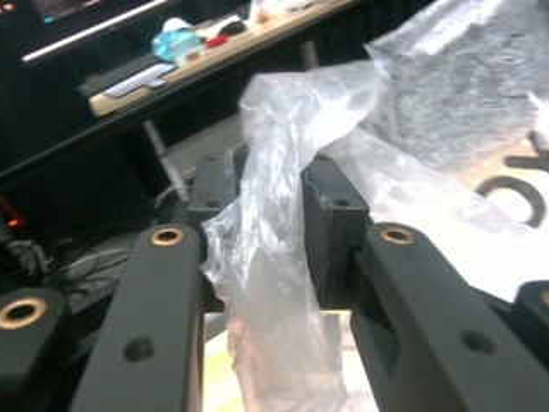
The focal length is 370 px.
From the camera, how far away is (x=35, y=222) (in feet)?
5.332

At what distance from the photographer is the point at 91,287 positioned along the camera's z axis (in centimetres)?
153.6

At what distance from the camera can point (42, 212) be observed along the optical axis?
1621mm

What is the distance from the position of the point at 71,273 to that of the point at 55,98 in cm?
78.9

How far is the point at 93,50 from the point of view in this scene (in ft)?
4.249

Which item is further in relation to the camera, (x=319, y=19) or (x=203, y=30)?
(x=203, y=30)

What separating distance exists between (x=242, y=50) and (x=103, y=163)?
835 millimetres

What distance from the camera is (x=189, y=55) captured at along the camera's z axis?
1.055 meters

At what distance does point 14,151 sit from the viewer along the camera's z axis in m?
1.451

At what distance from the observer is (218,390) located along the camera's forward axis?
1.116ft

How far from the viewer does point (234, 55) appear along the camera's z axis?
0.961m

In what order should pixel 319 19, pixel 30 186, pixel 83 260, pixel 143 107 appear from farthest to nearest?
pixel 83 260, pixel 30 186, pixel 319 19, pixel 143 107

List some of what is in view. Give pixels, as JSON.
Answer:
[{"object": "bag", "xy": [266, 213]}]

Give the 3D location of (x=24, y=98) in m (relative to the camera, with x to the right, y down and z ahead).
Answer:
(-0.956, -0.411, 1.344)

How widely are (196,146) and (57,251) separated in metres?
0.870

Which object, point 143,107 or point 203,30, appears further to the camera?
point 203,30

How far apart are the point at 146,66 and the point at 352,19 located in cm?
62.0

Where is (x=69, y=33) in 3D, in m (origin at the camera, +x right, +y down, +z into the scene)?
(-0.667, -0.562, 1.154)
